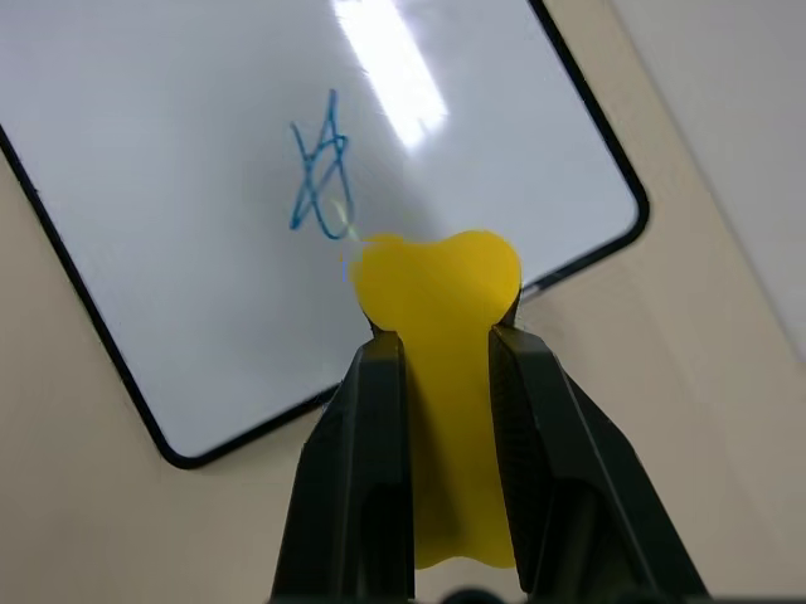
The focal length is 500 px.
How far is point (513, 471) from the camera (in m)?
0.08
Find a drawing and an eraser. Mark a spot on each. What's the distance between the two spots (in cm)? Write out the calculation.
Drawing: at (320, 184), depth ≈ 20.3 cm
Eraser: at (438, 283), depth ≈ 9.6 cm
Offset across the image ≈ 5.9 cm
Depth offset = 20.3 − 9.6 = 10.7 cm
Total distance = √(offset across the image² + depth offset²) = √(5.9² + 10.7²) = 12.2 cm
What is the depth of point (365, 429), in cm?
6.7
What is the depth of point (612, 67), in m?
0.20
